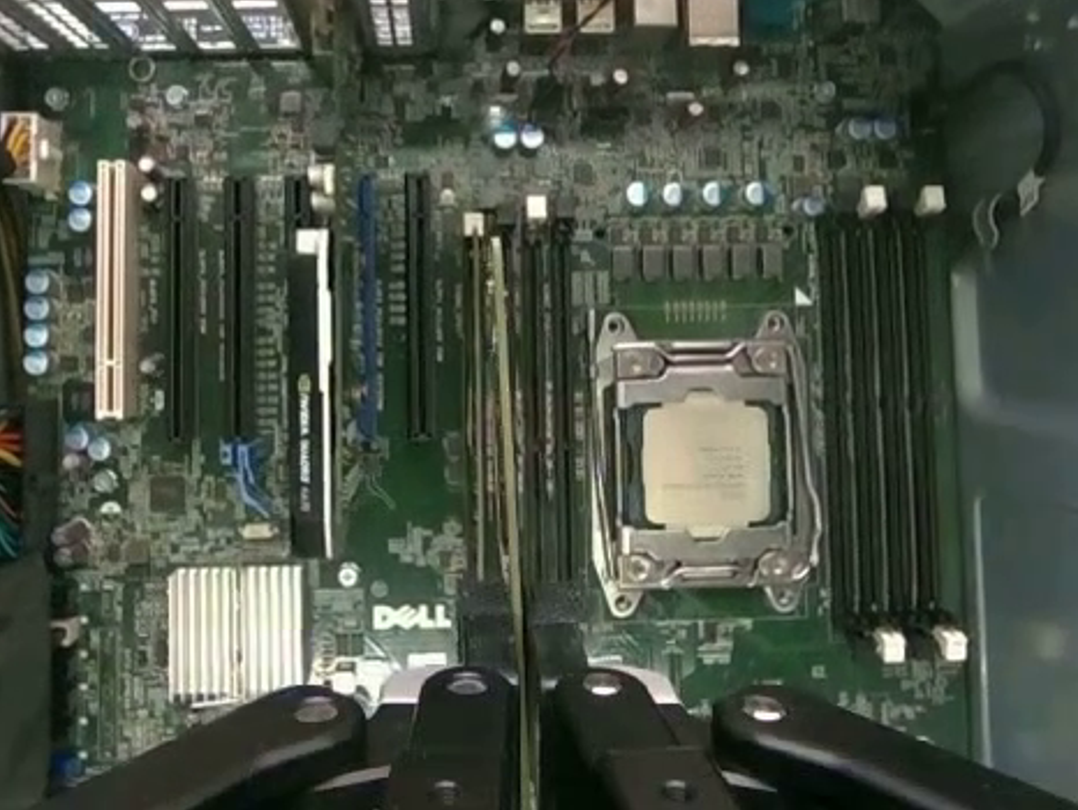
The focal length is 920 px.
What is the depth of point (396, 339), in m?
0.316
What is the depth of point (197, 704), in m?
0.300
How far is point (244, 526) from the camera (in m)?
0.310
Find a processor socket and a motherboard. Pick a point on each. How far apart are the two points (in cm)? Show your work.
Processor socket: at (706, 501), depth: about 30.7 cm
Motherboard: at (542, 334), depth: about 31.7 cm
Gap across the image: about 7.8 cm
Depth gap = 31.7 - 30.7 = 1.0 cm
Distance = sqrt(gap across the image^2 + depth gap^2) = sqrt(7.8^2 + 1.0^2) = 7.9 cm
